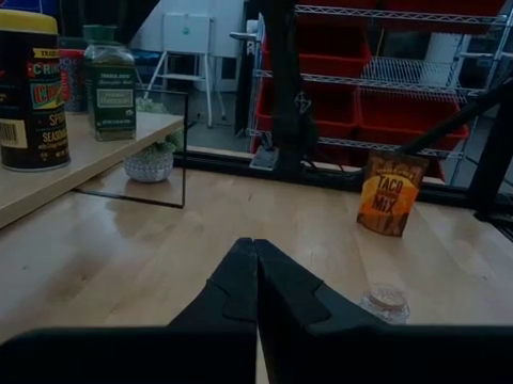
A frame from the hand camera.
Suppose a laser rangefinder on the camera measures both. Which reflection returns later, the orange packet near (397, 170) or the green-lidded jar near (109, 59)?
the orange packet
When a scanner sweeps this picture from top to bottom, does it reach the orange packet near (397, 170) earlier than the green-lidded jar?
no
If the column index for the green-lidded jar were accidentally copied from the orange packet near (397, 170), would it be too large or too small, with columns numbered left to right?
too large
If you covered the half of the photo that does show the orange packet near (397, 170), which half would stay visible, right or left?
left
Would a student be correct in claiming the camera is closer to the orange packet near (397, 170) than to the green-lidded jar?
no
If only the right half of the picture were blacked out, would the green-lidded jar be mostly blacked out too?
no
